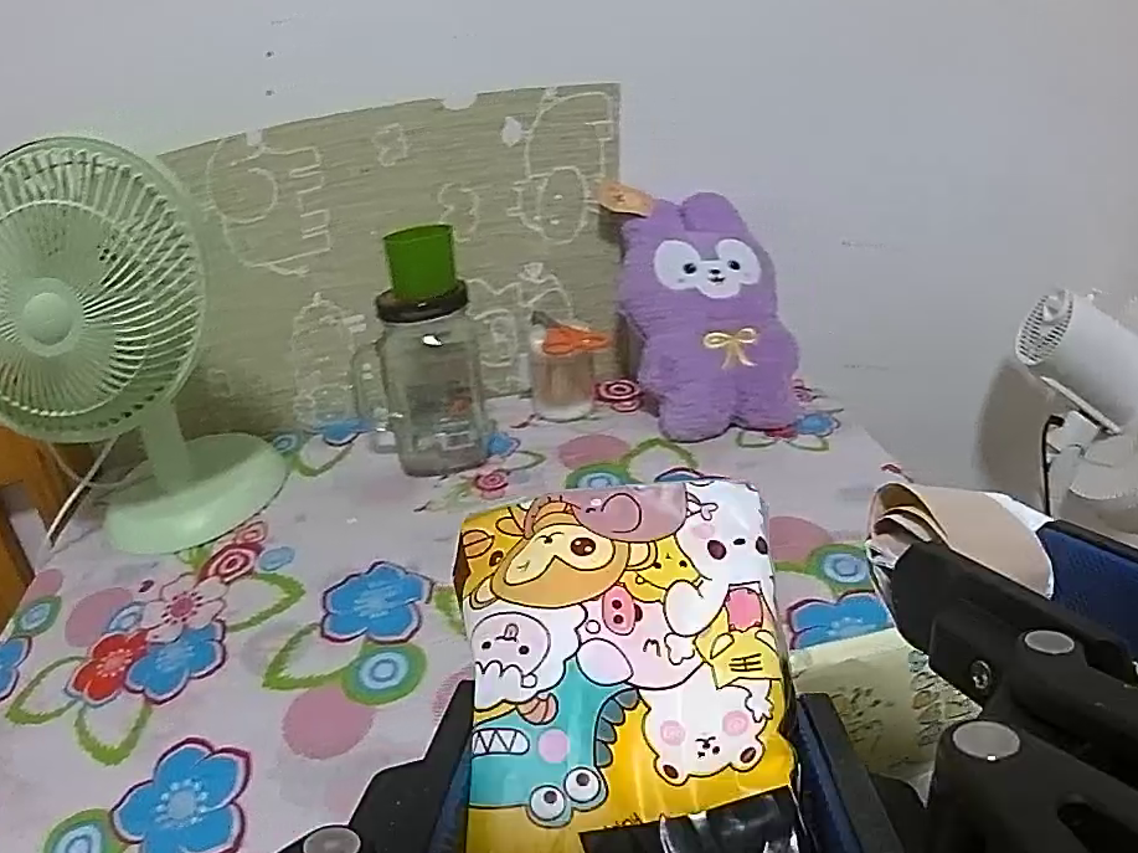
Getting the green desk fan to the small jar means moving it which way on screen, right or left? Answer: right
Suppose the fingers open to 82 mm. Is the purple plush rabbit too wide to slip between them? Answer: yes
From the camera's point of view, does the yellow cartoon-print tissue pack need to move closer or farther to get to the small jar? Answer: farther
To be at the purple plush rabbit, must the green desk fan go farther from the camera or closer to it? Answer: farther
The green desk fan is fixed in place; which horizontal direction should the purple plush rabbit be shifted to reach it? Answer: left
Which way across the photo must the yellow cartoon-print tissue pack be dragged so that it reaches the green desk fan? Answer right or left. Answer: left
